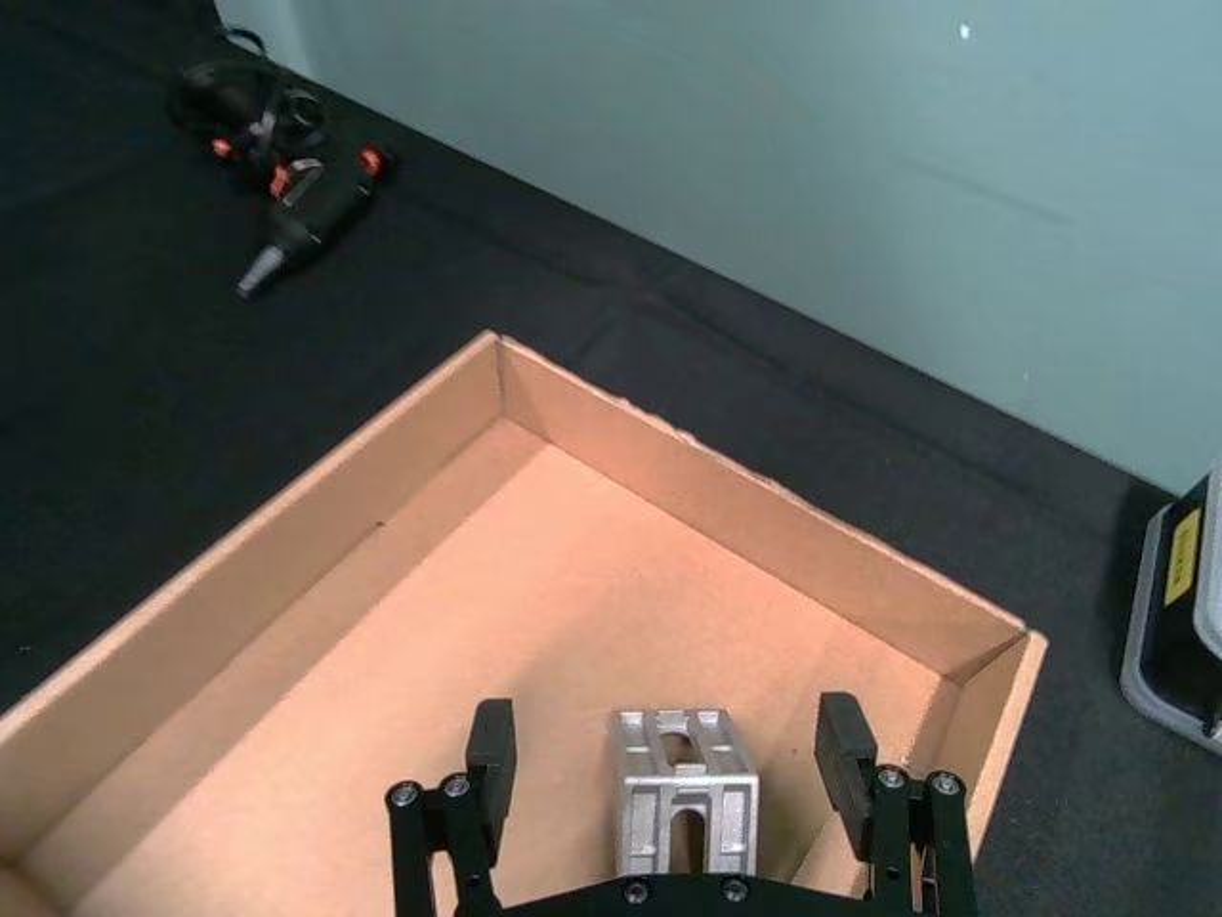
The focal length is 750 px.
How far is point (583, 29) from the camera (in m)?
0.642
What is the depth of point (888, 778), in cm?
13.6
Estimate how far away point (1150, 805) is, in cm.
22.2
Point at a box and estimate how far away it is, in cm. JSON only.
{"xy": [520, 539], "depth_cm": 26.1}
